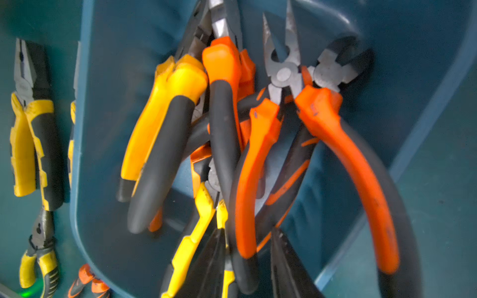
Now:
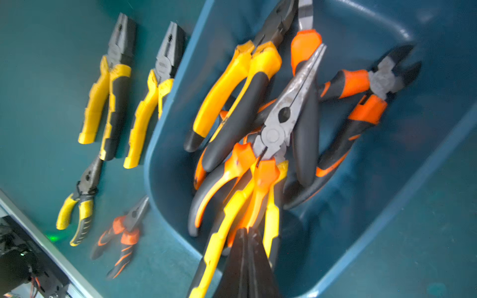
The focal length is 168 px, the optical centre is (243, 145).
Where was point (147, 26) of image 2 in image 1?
[60, 47]
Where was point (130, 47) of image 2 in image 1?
[42, 77]
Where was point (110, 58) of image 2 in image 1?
[21, 95]
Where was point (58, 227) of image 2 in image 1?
[23, 286]
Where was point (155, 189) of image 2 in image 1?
[93, 251]
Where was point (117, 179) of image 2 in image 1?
hidden
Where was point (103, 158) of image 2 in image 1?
[47, 208]
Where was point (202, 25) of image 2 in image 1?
[84, 56]
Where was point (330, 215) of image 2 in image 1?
[294, 237]
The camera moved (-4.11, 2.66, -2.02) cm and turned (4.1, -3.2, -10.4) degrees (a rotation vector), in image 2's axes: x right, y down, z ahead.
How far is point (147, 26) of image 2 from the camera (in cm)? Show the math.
In image 1: (60, 47)
Lens distortion: small, but non-square pixels can throw off triangulation
Depth by eye ≈ 21.3 cm
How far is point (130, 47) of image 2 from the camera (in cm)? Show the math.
In image 1: (42, 77)
Lens distortion: small, but non-square pixels can throw off triangulation
Depth by eye ≈ 20.5 cm
